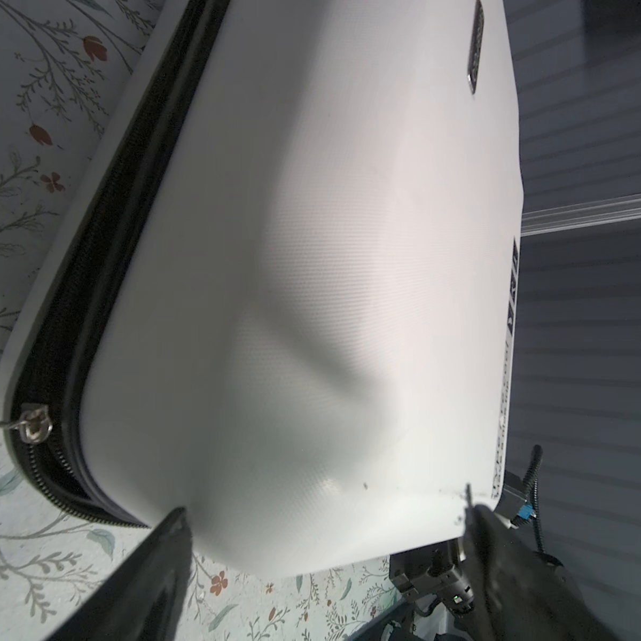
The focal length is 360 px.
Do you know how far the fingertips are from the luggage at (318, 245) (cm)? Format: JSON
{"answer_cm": 7}
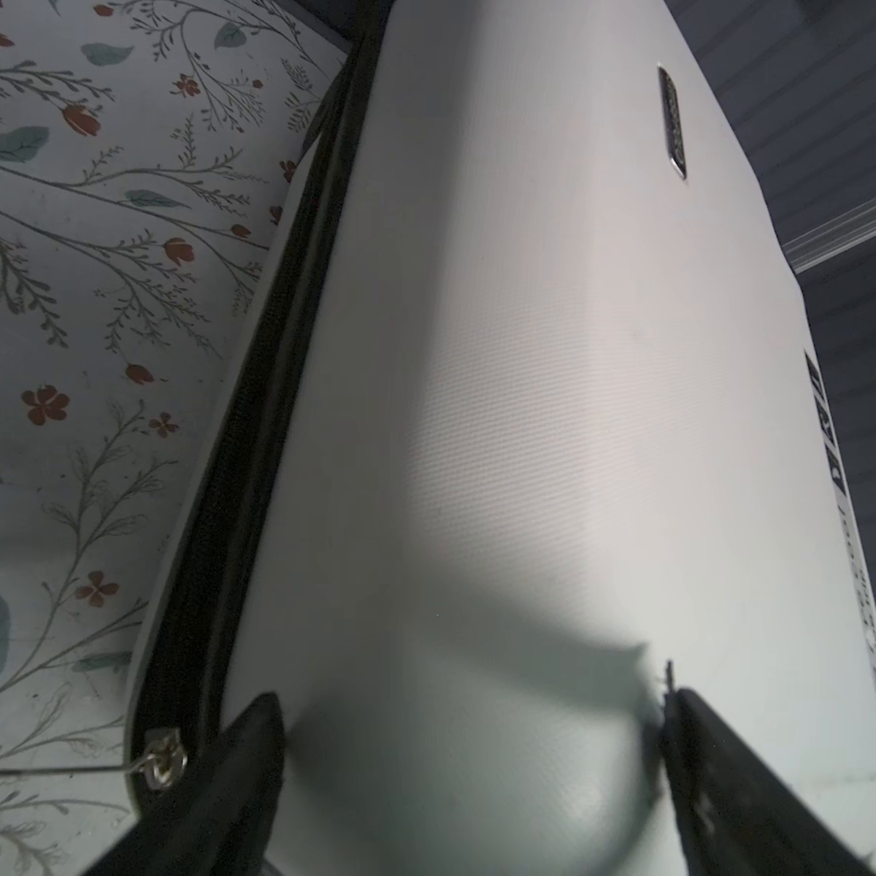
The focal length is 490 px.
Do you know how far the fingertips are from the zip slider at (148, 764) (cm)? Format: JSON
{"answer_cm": 7}
